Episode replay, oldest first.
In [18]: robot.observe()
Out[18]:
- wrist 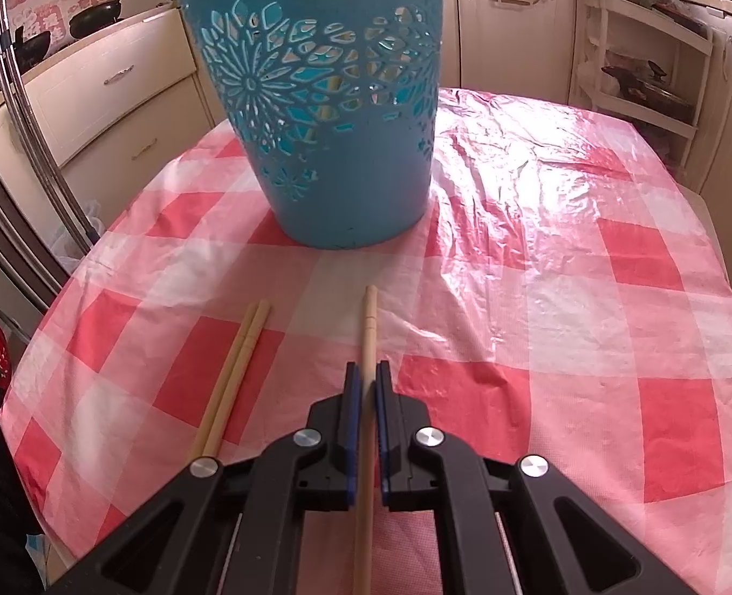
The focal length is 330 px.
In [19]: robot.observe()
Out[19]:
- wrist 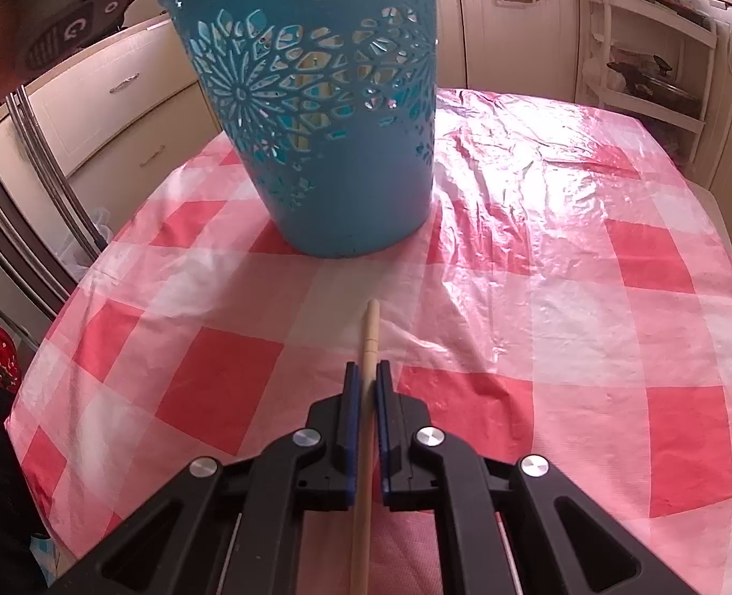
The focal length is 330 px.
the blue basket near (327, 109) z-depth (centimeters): 11.0
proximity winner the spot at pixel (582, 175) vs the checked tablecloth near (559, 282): checked tablecloth near (559, 282)
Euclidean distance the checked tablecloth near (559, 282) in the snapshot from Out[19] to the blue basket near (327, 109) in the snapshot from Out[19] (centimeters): 13.0
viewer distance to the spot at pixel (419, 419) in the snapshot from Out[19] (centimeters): 9.0
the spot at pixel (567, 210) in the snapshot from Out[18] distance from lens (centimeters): 18.0
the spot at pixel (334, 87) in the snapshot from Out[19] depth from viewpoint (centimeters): 10.2
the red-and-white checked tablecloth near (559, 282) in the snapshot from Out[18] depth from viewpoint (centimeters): 14.7
